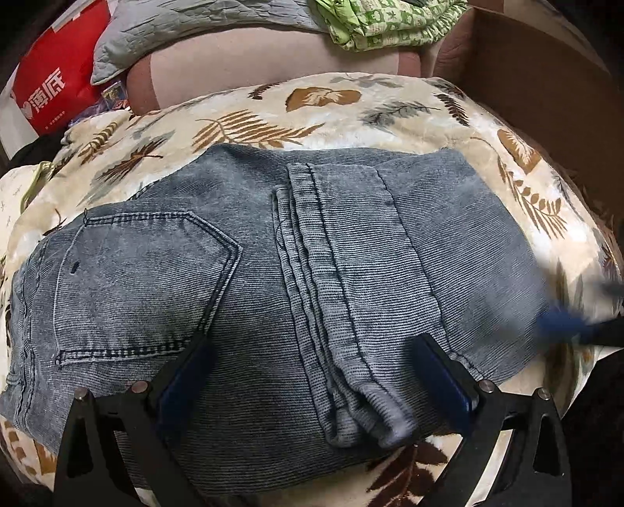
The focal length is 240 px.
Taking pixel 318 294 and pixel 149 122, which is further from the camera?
pixel 149 122

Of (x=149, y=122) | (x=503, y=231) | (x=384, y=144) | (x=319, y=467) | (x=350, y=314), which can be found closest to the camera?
(x=319, y=467)

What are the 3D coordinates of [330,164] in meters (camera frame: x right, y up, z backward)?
(0.014, 0.073, -0.158)

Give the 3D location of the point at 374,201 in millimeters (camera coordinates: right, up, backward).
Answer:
(41, 42, -144)

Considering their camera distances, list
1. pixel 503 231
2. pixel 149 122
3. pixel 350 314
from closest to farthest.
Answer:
pixel 350 314
pixel 503 231
pixel 149 122

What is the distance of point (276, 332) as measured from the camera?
0.11 meters

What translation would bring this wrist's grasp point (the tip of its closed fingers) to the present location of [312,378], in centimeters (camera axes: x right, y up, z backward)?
(0.1, -1.5, 3.0)

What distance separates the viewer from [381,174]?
159 mm

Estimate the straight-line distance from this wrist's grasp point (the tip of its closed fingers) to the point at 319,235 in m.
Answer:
0.05

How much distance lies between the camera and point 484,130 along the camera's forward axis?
288mm

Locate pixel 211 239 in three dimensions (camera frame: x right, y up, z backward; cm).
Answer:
(-6.1, 1.7, -13.6)

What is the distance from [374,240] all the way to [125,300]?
0.14 meters

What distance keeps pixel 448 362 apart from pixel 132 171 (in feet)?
1.11

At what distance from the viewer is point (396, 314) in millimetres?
112

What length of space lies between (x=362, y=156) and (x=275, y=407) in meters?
0.18

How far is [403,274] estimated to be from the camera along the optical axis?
0.404 feet

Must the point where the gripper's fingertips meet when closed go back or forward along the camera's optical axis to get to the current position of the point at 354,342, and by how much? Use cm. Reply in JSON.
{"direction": "back", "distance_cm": 2.7}

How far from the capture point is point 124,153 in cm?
24.9

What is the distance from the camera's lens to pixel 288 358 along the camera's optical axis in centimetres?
10.5

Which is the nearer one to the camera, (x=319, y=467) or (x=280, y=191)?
(x=319, y=467)

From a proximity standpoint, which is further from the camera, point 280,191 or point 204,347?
point 280,191

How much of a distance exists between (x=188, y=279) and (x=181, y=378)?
6.0cm

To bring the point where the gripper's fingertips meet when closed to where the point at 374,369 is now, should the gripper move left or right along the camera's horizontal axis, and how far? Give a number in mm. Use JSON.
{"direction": "right", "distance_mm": 28}

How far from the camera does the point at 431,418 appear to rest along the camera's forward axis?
8.5 cm

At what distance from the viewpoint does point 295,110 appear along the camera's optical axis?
0.28 meters

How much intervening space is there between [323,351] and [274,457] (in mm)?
55

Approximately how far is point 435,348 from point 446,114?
0.42m
